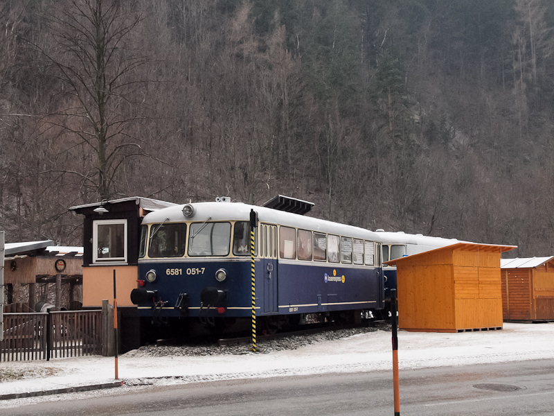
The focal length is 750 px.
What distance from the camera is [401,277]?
77.0ft

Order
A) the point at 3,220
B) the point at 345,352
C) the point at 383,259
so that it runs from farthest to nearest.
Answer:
the point at 3,220 > the point at 383,259 > the point at 345,352

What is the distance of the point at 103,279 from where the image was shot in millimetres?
18578

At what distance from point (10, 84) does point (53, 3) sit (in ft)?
40.5

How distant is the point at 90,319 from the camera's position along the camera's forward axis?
17109mm

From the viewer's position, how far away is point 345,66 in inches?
2781

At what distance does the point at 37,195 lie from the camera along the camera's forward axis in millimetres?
39188

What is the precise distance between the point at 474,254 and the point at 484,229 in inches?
1560

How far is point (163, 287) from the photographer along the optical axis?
17922 mm

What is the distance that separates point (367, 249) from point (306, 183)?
38.0 m

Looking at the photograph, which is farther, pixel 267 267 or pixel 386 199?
pixel 386 199

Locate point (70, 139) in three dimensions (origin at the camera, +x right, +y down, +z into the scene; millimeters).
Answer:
(-11874, -3918, 43219)

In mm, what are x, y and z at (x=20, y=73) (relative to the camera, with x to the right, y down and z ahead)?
(-17541, -9208, 51438)

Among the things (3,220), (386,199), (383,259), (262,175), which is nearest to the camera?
(383,259)

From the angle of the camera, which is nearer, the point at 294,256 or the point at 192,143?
the point at 294,256

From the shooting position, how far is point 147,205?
19000mm

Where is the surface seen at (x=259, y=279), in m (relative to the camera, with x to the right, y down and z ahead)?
(-0.42, 1.69, 17.77)

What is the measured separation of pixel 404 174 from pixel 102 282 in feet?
151

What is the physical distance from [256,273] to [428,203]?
46628 mm

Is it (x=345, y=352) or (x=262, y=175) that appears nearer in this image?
(x=345, y=352)

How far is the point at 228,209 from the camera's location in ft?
58.9

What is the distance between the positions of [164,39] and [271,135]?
1494cm

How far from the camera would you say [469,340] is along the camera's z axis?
19.5 metres
